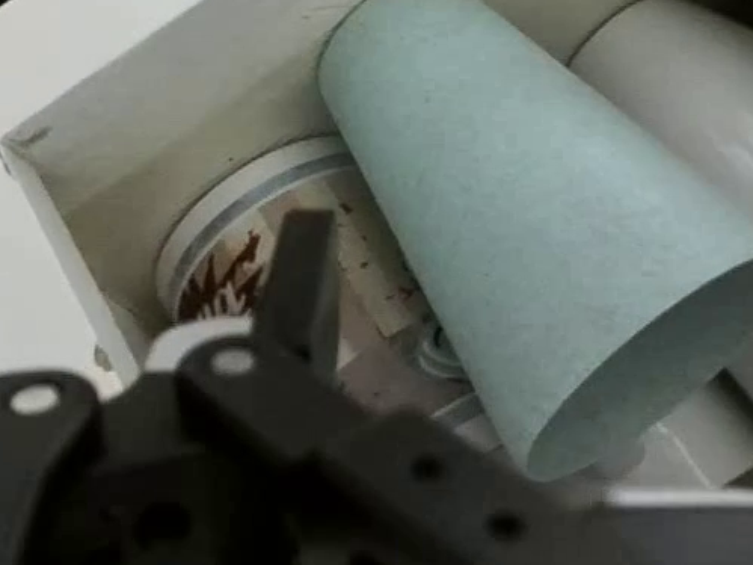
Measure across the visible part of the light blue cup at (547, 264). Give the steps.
True span ≈ 14.0 cm
Edges: (320, 67), (691, 390)
Span in the image = sqrt((691 - 320)^2 + (390 - 67)^2) = 492 px
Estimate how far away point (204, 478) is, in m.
0.113
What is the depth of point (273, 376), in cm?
11.3
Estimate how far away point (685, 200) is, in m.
0.272
